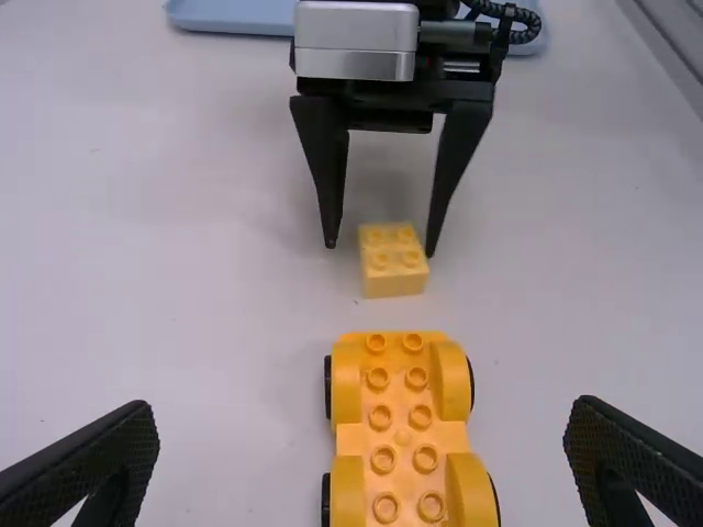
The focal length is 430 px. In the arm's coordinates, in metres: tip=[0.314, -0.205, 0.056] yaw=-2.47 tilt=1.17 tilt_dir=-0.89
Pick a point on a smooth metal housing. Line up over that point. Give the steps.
Smooth metal housing: pixel (356, 42)
Spot straight below the gripper: (367, 495)
Error right in the picture ≈ -0.001 m
Error up in the picture ≈ 0.122 m
Picture right, in the arm's axes = (cos(yaw), sin(yaw)) = (cos(-2.47), sin(-2.47)) = (-0.783, -0.622)
Picture up, in the arm's axes = (-sin(yaw), cos(yaw)) = (0.622, -0.783)
Move = error right × picture right + error up × picture up = -0.001 × (-0.783, -0.622) + 0.122 × (0.622, -0.783) = (0.077, -0.095) m
Target = tip + move = (0.314, -0.205) + (0.077, -0.095) = (0.391, -0.300) m
Length of the move = √(0.077² + (-0.095)²) = 0.122 m
Already lined up (within 0.02 m)? 0.122 ≥ 0.02, so no
